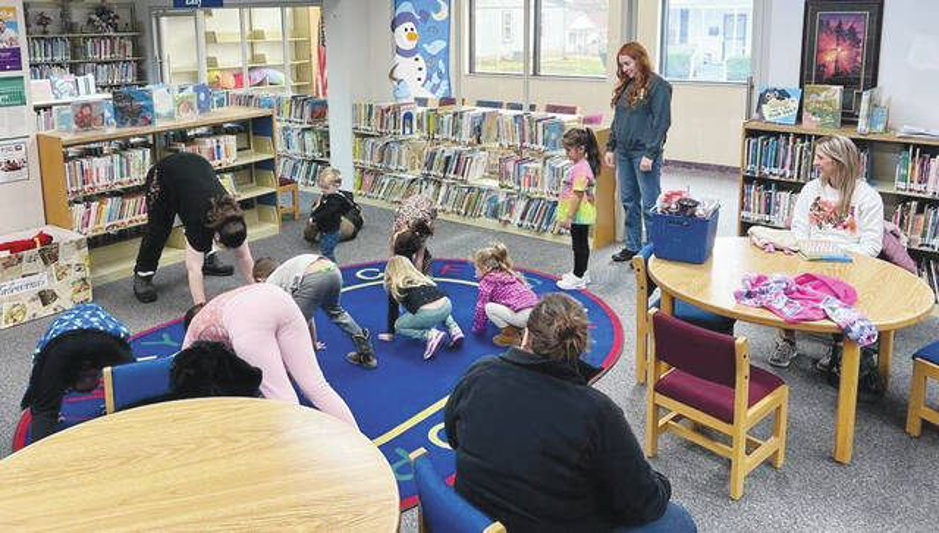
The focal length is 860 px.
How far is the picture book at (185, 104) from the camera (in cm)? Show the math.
Endpoints: (186, 90), (186, 118)
True size ≈ 24.5 cm
Size in the image = 118 − 90 = 28 px
Depth = focal length × true size ÷ size in the image = 860 × 24.5 ÷ 28 = 752.5 cm
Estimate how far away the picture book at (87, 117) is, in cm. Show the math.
Endpoints: (72, 115), (104, 115)
True size ≈ 25.7 cm
Size in the image = 104 − 72 = 32 px
Depth = focal length × true size ÷ size in the image = 860 × 25.7 ÷ 32 = 690.7 cm
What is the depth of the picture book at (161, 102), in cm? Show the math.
Endpoints: (159, 83), (167, 119)
True size ≈ 31.3 cm
Size in the image = √((167 − 159)² + (119 − 83)²) = 37 px
Depth = focal length × true size ÷ size in the image = 860 × 31.3 ÷ 37 = 727.5 cm
